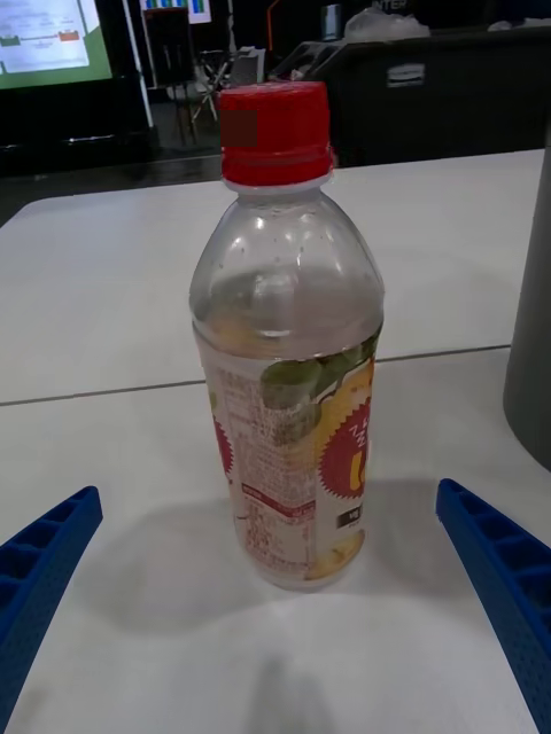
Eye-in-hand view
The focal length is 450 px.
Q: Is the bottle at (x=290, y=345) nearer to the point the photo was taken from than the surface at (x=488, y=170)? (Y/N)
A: Y
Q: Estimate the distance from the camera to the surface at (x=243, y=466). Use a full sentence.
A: Along the camera's viewing axis, the surface at (x=243, y=466) is 18.3cm out.
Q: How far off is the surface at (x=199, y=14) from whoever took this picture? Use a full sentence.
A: The camera's distance to the surface at (x=199, y=14) comes out to 389.0cm.
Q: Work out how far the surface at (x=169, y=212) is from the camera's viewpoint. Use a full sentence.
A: In camera coordinates, the surface at (x=169, y=212) has a depth of 70.8cm.
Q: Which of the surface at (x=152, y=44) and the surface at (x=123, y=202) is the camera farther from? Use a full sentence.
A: Comparing the surface at (x=152, y=44) with the surface at (x=123, y=202), the object at greater depth is the surface at (x=152, y=44).
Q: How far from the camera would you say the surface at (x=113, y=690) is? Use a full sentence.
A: Along the camera's viewing axis, the surface at (x=113, y=690) is 19.5cm out.
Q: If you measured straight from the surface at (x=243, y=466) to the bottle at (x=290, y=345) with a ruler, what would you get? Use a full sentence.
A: The estimated distance from the bottle at (x=290, y=345) to the surface at (x=243, y=466) is 6.7cm.
